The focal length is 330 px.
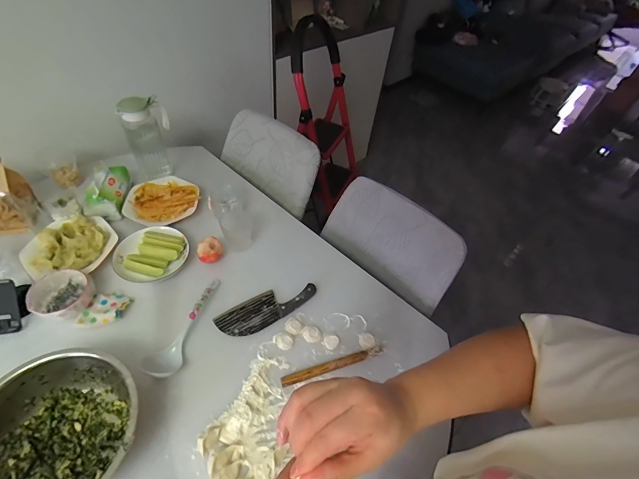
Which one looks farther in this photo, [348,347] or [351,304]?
[351,304]

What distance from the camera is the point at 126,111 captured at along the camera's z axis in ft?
3.037

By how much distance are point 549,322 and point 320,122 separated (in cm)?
157.7

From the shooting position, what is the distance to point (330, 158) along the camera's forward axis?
6.207 ft

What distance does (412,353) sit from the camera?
0.763m

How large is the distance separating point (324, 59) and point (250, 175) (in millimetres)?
777

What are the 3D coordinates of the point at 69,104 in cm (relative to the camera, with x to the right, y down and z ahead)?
(-111.1, -60.1, 145.2)

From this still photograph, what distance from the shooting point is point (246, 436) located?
2.040 ft

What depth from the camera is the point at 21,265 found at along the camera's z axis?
0.805 m

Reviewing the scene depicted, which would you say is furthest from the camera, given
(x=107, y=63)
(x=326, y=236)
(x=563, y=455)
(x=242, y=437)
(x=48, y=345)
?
(x=107, y=63)

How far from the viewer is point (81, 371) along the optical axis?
2.103 ft

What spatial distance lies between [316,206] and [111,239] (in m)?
1.003

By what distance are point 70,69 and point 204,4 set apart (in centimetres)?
63.9

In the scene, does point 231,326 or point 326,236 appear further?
point 326,236

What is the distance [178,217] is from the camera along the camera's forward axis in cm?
96.0

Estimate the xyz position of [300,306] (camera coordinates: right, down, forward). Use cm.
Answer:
(-4.7, 16.6, 80.6)

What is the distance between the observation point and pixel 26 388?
60.3 centimetres

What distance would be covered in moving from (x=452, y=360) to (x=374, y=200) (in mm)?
639

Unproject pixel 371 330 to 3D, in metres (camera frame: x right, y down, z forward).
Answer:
(0.128, 0.222, 0.796)

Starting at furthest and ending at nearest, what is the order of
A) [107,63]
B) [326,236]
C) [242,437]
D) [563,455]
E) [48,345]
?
[107,63]
[326,236]
[48,345]
[242,437]
[563,455]

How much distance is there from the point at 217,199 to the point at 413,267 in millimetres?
642

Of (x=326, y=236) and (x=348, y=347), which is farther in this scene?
(x=326, y=236)

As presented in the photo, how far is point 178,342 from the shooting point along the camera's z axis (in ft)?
2.320
